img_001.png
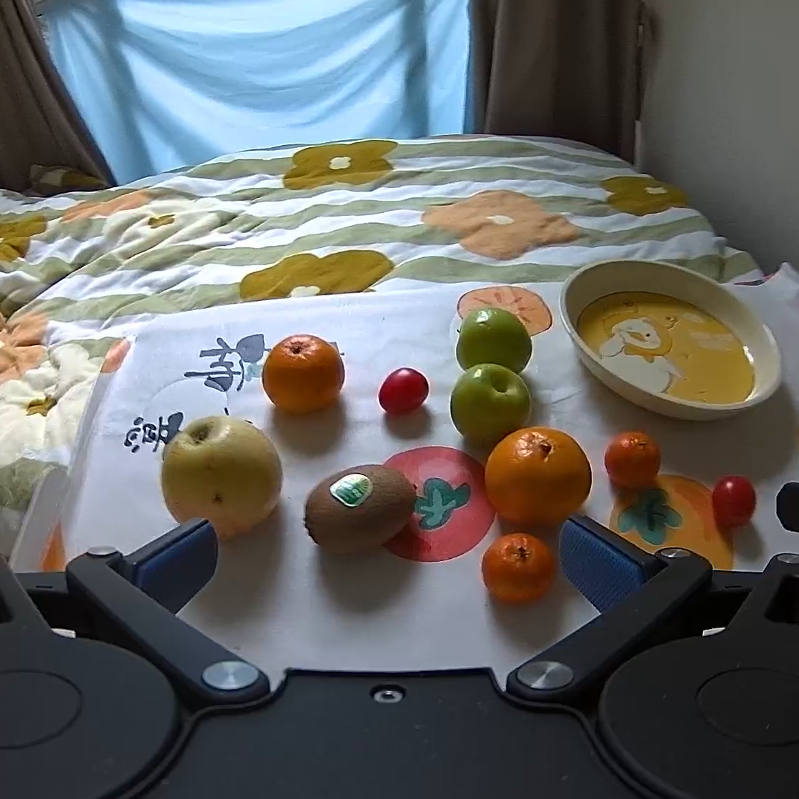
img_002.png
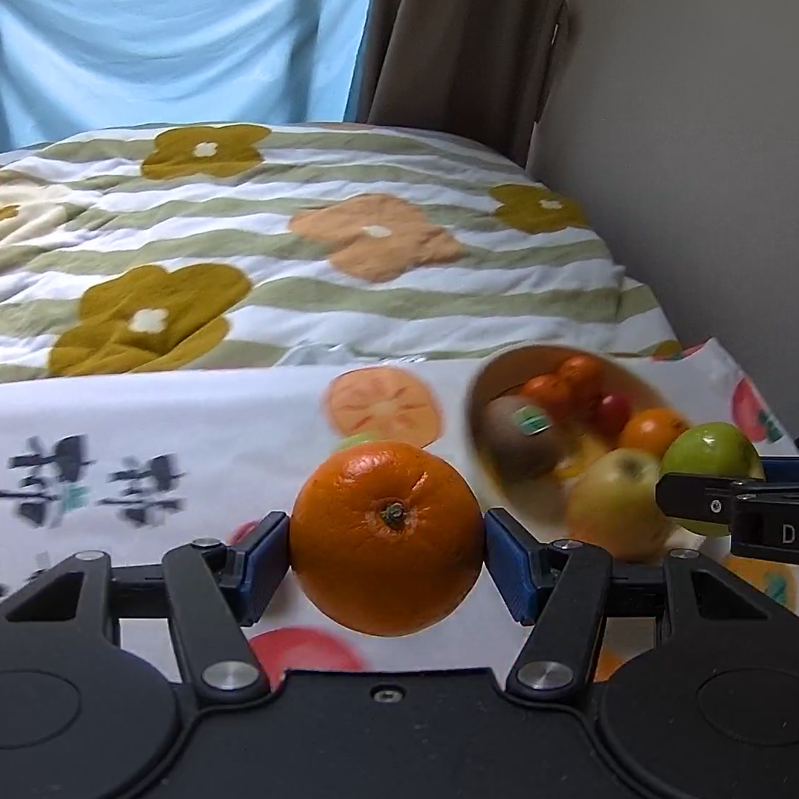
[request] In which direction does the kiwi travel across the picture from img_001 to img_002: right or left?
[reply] Right.
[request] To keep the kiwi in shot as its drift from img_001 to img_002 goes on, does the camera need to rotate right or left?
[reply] Right.
